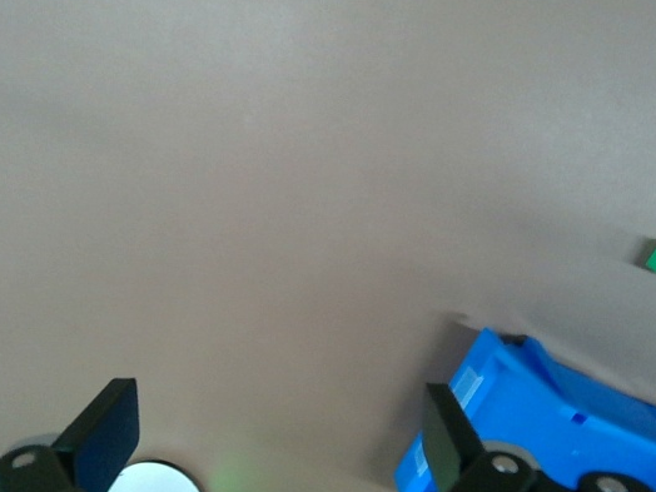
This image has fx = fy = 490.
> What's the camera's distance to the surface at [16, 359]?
Approx. 25.8 in
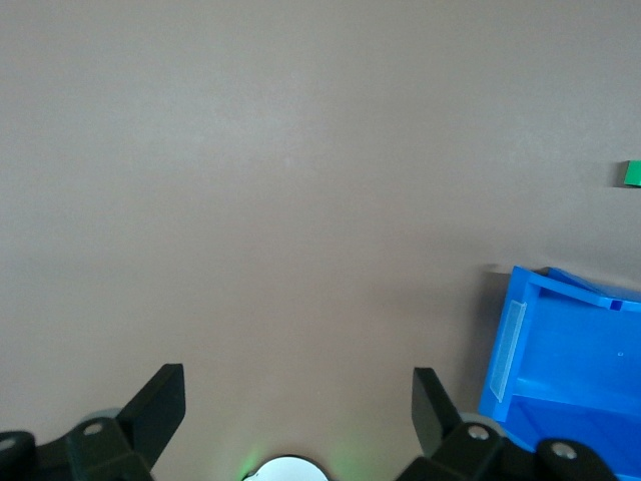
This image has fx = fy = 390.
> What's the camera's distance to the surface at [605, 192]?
Approx. 21.4 in
